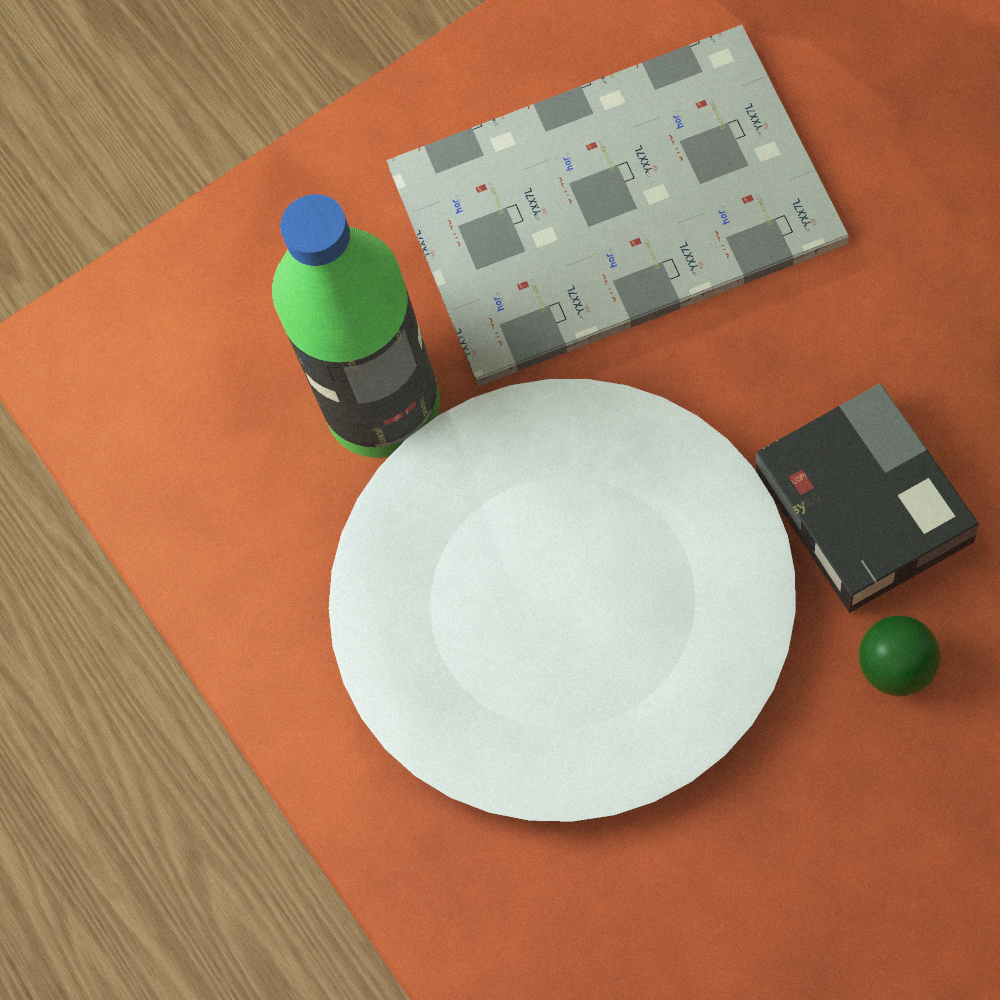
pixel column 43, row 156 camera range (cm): 223.1
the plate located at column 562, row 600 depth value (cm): 110.7
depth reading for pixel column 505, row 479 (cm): 113.4
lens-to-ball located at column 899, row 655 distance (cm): 104.2
